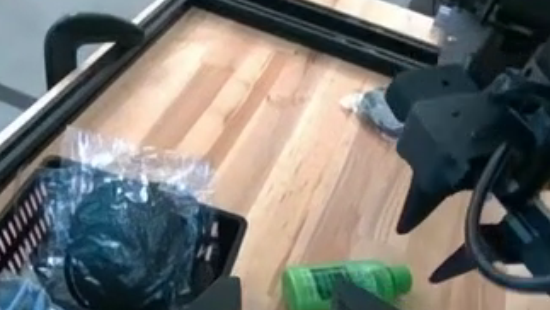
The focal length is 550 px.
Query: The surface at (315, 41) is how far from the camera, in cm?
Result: Roughly 69 cm.
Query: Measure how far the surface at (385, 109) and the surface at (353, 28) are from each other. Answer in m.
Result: Roughly 0.15 m.
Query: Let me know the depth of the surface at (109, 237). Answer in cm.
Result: Roughly 36 cm.
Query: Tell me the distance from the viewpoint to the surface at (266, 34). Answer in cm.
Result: Roughly 69 cm.
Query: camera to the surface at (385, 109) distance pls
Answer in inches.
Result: Roughly 24 in.
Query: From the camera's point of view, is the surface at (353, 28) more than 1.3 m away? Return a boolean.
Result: False
